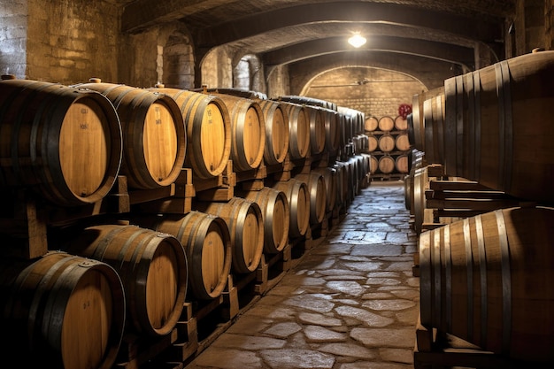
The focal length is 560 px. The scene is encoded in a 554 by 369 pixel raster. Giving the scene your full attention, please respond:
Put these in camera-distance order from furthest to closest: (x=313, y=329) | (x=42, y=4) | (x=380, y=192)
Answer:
(x=380, y=192), (x=42, y=4), (x=313, y=329)

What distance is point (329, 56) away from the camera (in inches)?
749

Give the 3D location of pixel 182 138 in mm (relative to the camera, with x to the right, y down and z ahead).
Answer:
(-633, -309, 3752)

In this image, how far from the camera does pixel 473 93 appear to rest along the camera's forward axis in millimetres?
2400

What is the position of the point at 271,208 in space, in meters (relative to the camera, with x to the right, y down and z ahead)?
(-0.05, 0.23, 5.29)

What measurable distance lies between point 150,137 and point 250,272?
6.06ft

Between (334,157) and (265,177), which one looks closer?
(265,177)

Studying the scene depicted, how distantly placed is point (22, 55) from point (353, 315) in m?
5.94

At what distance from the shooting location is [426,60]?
18141 mm

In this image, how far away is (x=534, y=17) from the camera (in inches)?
290

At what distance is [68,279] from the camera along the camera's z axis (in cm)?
246

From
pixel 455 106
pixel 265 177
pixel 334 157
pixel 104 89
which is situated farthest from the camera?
pixel 334 157

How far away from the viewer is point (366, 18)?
12164 millimetres

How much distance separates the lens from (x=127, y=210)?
10.3ft

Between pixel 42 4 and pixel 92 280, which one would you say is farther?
pixel 42 4

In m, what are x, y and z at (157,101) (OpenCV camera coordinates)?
(-0.76, -0.53, 3.55)

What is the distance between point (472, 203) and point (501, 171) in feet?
4.13

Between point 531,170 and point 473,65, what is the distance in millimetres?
14000

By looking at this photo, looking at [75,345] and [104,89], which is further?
[104,89]

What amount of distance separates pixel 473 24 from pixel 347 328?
9288mm

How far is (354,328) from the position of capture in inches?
169

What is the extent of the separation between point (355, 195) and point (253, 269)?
8.28 meters

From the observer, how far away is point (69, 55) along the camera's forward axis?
8.49 meters
